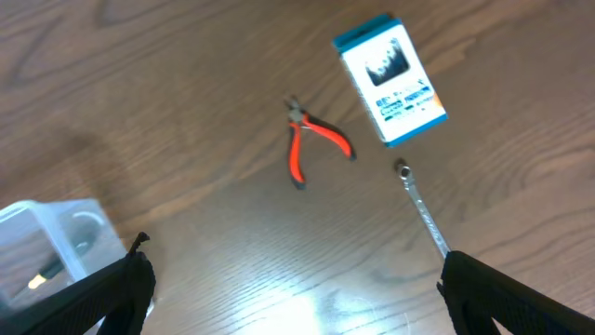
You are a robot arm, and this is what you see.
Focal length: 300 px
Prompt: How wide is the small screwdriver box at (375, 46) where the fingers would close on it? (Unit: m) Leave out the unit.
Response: 0.077

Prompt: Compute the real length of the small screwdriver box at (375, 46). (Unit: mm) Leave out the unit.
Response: 147

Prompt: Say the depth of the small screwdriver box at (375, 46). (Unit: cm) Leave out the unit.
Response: 34.9

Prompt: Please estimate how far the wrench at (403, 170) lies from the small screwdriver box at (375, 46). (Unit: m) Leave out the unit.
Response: 0.151

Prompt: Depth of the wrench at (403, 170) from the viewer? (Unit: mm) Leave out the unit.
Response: 369

